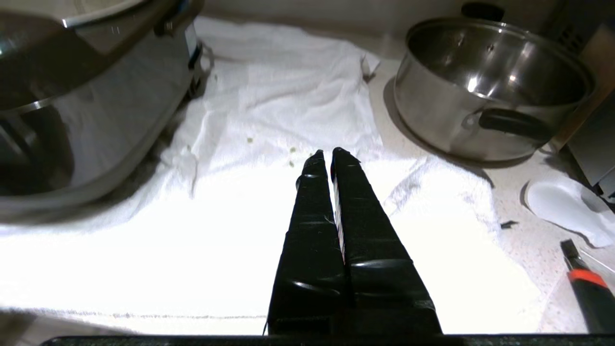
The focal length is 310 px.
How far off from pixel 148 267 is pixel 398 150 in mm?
348

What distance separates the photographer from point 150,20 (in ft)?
1.04

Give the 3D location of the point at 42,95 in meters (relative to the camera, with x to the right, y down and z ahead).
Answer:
(-0.198, -0.060, 0.230)

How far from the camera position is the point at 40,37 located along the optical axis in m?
0.22

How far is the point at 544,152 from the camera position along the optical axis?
483mm

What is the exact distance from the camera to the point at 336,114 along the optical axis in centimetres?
48.2

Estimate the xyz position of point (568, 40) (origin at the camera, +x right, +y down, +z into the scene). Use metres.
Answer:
(0.418, -0.218, 0.496)

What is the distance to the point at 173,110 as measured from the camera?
390 mm

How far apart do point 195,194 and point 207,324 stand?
141 millimetres

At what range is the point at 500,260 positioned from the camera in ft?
0.99

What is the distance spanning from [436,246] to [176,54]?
1.207 ft

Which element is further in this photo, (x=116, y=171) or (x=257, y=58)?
(x=257, y=58)

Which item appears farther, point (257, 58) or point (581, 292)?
point (257, 58)

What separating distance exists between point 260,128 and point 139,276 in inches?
9.40

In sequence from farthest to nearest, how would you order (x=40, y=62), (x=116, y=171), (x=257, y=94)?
(x=257, y=94), (x=116, y=171), (x=40, y=62)

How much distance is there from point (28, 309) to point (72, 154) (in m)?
0.15

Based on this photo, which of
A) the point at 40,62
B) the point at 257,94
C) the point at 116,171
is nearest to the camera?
the point at 40,62

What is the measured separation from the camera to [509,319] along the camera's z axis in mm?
295

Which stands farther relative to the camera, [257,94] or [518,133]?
[257,94]

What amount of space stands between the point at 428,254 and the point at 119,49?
34.2 cm

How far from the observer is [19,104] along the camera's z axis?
0.22m

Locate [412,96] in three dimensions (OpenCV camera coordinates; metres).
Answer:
(0.145, -0.110, 0.431)

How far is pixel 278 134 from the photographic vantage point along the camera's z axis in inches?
17.30
